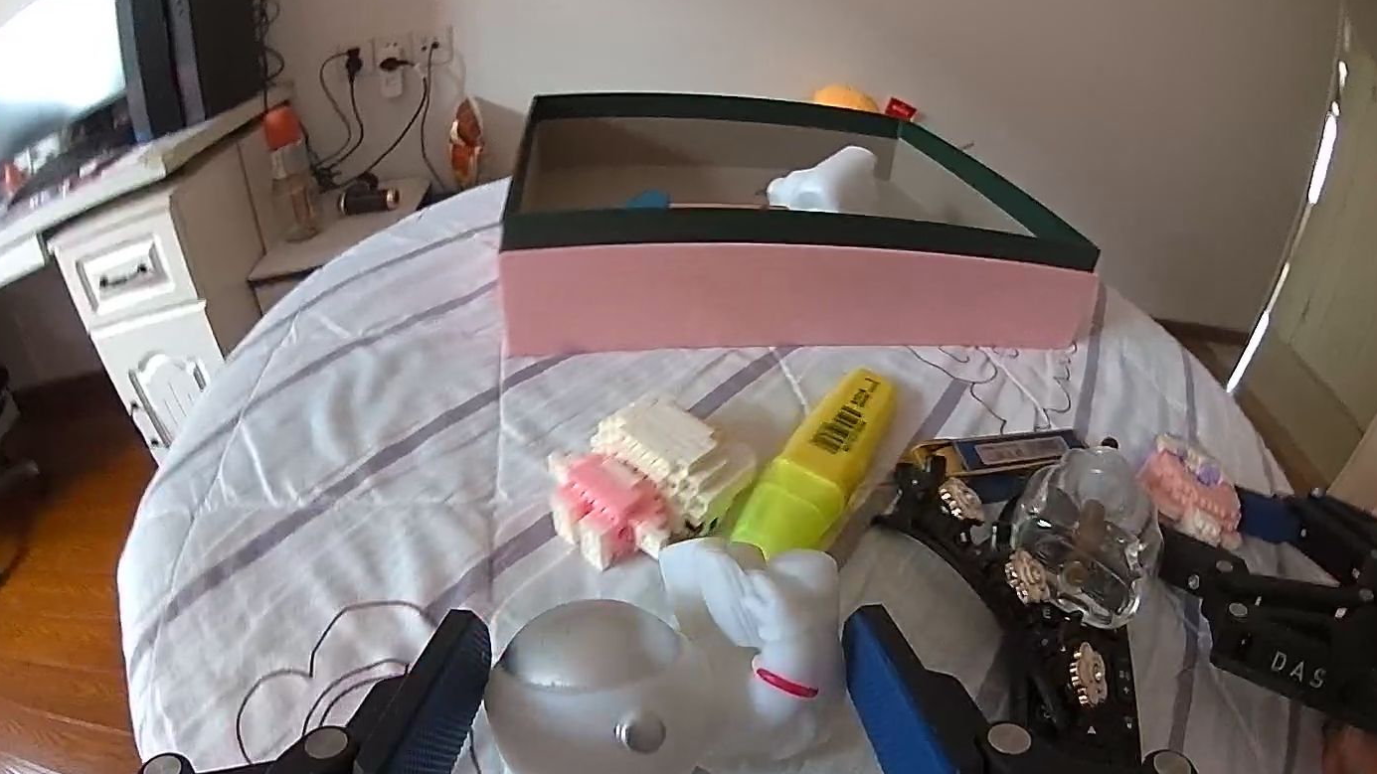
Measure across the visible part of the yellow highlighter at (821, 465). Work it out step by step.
True size ≈ 2.6 cm
Edges: (785, 444), (860, 487)
Apparent size = √((860 - 785)² + (487 - 444)²) = 86 px
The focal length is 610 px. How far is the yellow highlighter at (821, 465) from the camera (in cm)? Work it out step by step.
Distance = focal length × true size / apparent size = 610 × 2.6 / 86 = 18.4 cm
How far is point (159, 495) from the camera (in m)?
0.168
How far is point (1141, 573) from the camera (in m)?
0.132
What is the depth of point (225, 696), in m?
0.120
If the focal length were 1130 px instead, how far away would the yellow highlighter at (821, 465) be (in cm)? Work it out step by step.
Distance = focal length × true size / apparent size = 1130 × 2.6 / 86 = 34.2 cm
